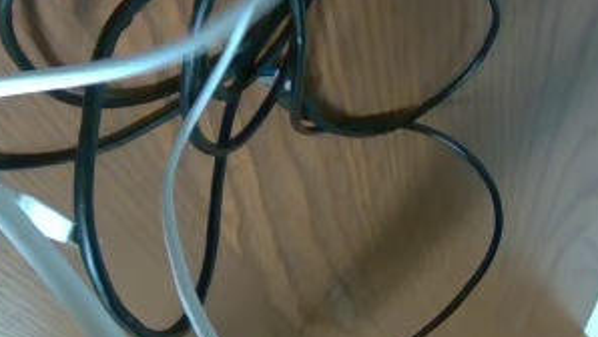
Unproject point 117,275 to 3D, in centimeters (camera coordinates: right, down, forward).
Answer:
(-9.9, 5.8, 34.7)

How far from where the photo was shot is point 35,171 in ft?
0.892

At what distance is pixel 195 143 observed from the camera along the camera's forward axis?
301 millimetres

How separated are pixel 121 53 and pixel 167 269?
0.499ft

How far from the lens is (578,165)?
512 mm

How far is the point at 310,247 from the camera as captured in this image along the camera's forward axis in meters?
0.417

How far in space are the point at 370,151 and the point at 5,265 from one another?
202mm

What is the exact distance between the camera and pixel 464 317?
0.658 meters

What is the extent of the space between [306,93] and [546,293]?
0.518 meters

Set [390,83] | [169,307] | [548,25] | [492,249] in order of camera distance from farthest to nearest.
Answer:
[492,249] > [169,307] > [548,25] > [390,83]

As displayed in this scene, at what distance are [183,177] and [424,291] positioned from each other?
30.9 centimetres

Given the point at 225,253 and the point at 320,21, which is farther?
the point at 225,253

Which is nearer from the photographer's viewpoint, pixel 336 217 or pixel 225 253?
pixel 225 253

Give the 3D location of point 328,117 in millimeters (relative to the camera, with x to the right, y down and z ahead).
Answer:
(14, -25, 335)

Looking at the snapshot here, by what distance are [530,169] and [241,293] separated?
0.745 ft

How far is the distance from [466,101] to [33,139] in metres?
0.236

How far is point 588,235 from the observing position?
2.094 ft

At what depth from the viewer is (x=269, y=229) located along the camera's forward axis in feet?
1.257

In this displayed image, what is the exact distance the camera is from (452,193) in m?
0.453

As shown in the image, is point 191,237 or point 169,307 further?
point 169,307

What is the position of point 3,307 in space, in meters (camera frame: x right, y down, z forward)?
(-0.153, 0.071, 0.322)

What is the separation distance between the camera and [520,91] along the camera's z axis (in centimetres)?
39.9

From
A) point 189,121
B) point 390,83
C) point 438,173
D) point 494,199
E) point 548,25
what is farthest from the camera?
point 494,199
